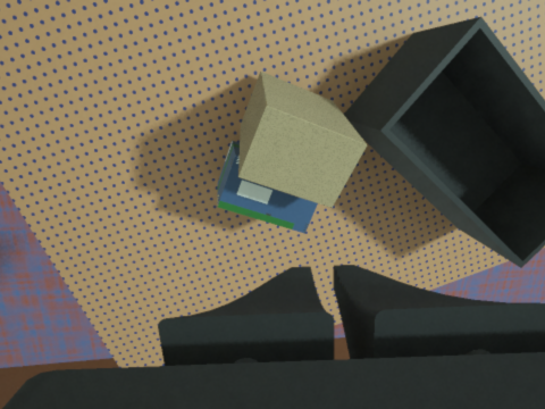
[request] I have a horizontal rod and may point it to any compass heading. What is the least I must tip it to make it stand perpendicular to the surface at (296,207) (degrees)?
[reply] 90
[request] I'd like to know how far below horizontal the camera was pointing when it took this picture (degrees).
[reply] 69
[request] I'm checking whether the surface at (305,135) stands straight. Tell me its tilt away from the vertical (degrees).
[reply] 78
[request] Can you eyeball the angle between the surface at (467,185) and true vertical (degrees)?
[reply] 90
